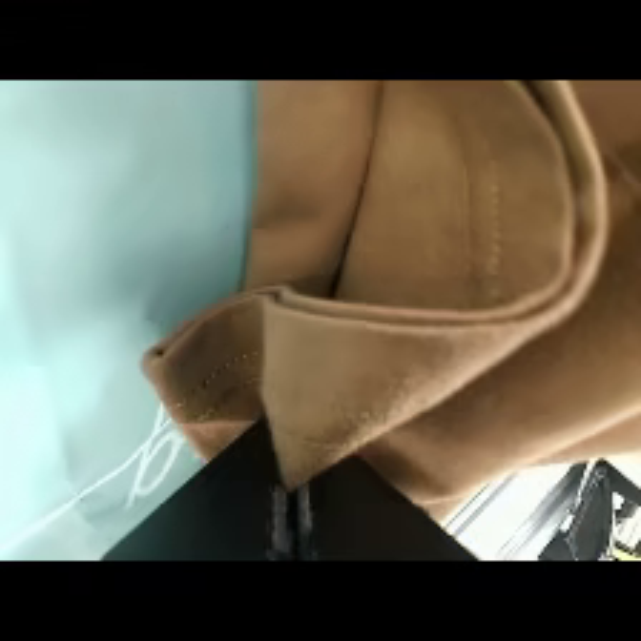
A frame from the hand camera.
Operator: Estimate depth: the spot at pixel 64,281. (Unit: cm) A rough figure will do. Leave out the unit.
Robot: 14
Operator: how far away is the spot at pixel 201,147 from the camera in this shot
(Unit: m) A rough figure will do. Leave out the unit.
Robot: 0.15
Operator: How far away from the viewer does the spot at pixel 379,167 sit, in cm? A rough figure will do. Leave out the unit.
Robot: 15
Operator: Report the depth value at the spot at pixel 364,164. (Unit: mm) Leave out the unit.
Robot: 152
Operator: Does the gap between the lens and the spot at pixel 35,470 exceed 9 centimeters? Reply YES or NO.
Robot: YES.
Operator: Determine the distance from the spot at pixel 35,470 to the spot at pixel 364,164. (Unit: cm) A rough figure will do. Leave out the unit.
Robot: 10
